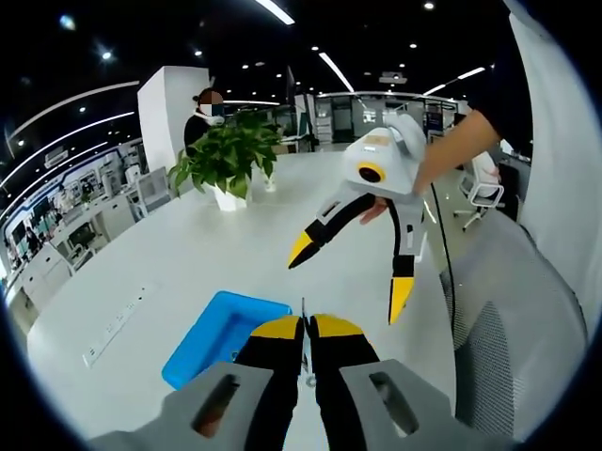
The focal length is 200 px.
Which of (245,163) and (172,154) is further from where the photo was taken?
(172,154)

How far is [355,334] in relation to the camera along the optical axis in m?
0.081

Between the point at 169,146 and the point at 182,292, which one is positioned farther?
the point at 169,146

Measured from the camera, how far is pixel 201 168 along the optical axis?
1.741 ft

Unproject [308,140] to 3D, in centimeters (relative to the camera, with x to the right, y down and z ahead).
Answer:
(3.2, -87.8, 188.9)

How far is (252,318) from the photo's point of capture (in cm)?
27.3

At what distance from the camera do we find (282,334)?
0.283 feet

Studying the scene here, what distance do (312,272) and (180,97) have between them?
133.32 inches

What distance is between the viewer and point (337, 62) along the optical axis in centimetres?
332.3

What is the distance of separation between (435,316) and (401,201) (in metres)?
0.196

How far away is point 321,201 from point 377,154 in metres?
0.505

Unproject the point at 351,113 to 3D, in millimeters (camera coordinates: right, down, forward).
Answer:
(1386, -3394, 5130)

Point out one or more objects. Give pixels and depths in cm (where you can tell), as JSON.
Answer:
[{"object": "thin tweezers", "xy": [304, 315]}, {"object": "container", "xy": [221, 334], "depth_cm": 25.0}]

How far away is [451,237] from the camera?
156.5 centimetres

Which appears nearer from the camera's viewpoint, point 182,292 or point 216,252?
point 182,292

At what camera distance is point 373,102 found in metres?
4.784

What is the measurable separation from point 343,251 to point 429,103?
252.25 inches

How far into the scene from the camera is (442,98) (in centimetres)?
395.9
